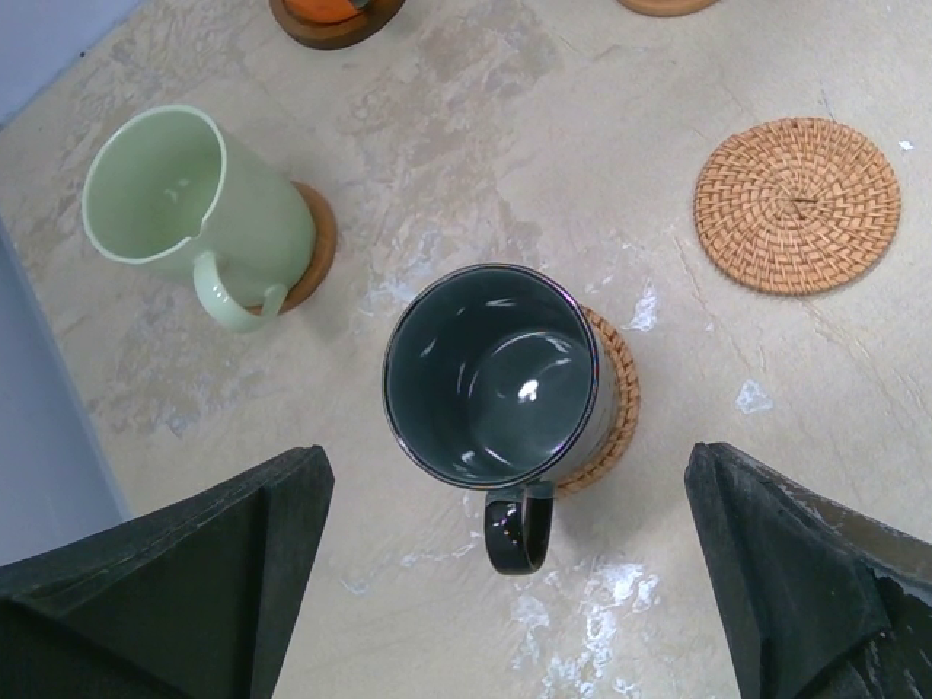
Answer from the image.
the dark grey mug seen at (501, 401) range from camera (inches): 12.9
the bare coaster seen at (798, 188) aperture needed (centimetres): 9.9
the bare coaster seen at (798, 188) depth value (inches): 12.6
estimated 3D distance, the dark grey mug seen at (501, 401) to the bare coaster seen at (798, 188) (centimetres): 18.8
